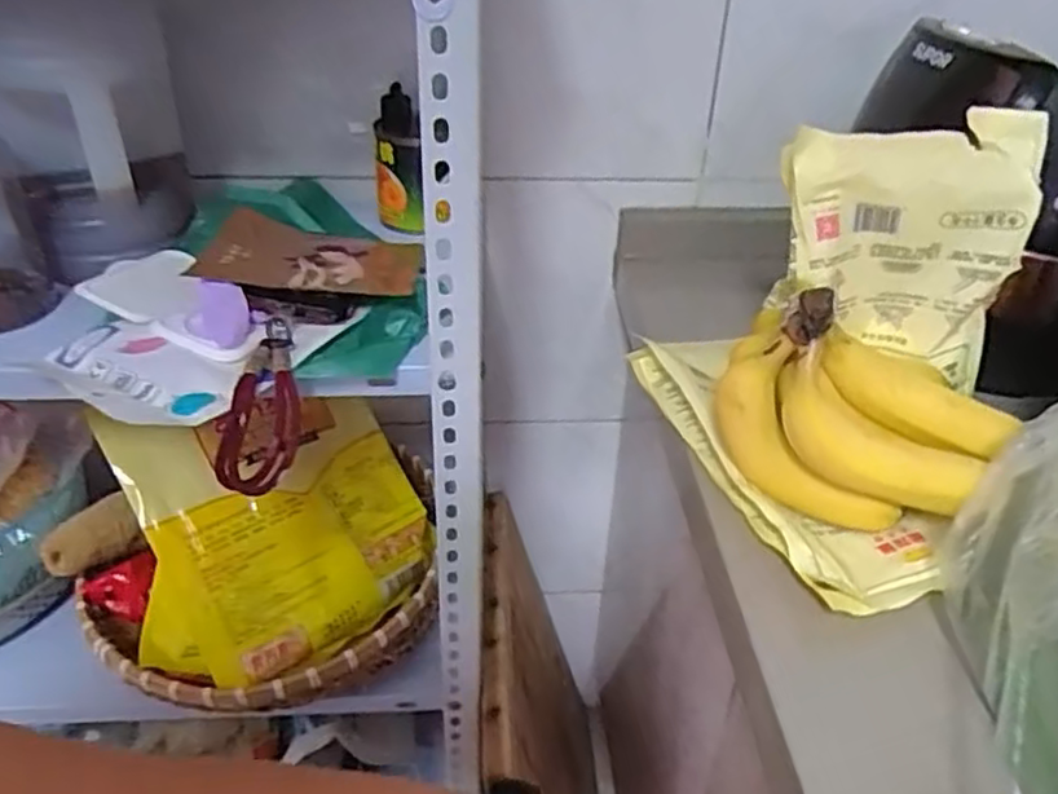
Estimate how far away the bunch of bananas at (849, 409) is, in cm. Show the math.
Opposite edges: (733, 347), (961, 505)
Real span ≈ 17.0 cm
Apparent span = sqrt((961 - 733)^2 + (505 - 347)^2) = 277 px
Focal length ≈ 820 px
Distance = focal length * real span / apparent span = 820 * 17.0 / 277 = 50.3 cm
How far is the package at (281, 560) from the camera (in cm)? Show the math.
Opposite edges: (89, 412), (431, 560)
Real span ≈ 34.6 cm
Apparent span = sqrt((431 - 89)^2 + (560 - 412)^2) = 373 px
Distance = focal length * real span / apparent span = 820 * 34.6 / 373 = 76.1 cm
